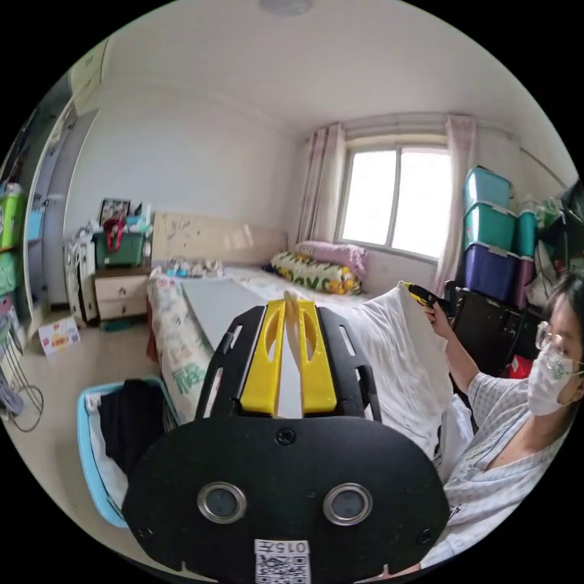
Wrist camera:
The image puts the spot at pixel (192, 224) at a depth of 2.41 meters.
Between the spot at pixel (416, 225) and the spot at pixel (252, 173), the more distant from the lens is the spot at pixel (252, 173).
The distance separating the spot at pixel (337, 256) and the spot at pixel (416, 225) is roughly 1.47 meters.
Checking the spot at pixel (184, 409) against the spot at pixel (410, 233), the one with less depth is the spot at pixel (184, 409).
The camera depth at the spot at pixel (337, 256) is 2.41 meters.
The 3D distance between the spot at pixel (192, 224) and the spot at pixel (252, 173) comes to 1.45 meters.
